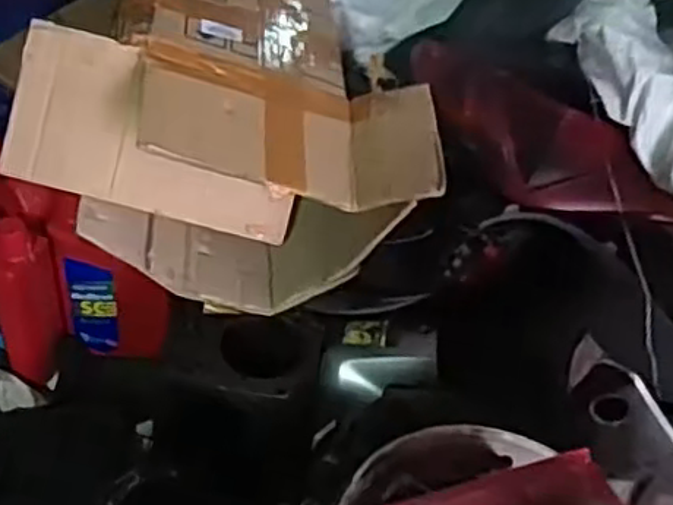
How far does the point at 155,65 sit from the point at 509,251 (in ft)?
2.18

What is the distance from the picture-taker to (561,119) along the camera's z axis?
110.3 centimetres

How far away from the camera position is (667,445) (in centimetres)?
87.0

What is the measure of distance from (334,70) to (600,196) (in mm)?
365

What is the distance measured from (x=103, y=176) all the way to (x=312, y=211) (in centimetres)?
26.3

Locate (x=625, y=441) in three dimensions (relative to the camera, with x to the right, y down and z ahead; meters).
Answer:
(0.291, 0.195, 0.906)

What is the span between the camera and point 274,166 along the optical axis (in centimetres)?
85.4

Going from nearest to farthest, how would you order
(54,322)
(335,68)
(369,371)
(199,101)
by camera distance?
(199,101) → (335,68) → (369,371) → (54,322)

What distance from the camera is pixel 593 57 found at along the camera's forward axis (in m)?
1.11

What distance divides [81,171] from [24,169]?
0.06 meters

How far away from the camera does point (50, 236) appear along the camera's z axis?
4.118ft

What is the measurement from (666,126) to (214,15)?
0.55m

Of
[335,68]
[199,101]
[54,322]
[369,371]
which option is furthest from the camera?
[54,322]

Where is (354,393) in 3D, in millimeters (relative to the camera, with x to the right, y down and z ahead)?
(23, 196, 1173)

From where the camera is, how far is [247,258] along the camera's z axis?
3.279 feet

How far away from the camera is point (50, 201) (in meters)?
1.24

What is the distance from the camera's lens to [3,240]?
1.16 meters

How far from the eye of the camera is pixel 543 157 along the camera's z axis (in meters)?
1.10

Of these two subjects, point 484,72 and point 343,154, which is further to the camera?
point 484,72

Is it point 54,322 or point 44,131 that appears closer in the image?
point 44,131

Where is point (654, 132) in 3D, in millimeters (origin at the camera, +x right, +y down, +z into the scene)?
(368, -139, 1074)

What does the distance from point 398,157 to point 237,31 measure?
0.26 metres

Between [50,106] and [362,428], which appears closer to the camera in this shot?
[50,106]
